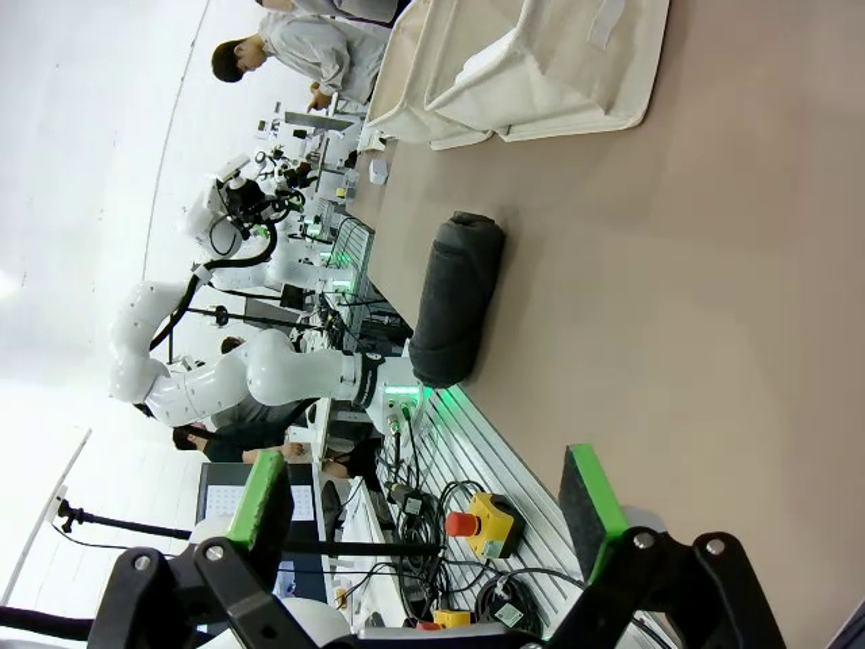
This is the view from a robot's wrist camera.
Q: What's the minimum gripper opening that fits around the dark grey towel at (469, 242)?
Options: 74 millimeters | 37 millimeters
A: 74 millimeters
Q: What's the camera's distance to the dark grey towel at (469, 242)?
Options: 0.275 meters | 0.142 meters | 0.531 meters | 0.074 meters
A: 0.531 meters
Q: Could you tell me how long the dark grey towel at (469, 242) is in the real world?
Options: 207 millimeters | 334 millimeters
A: 207 millimeters
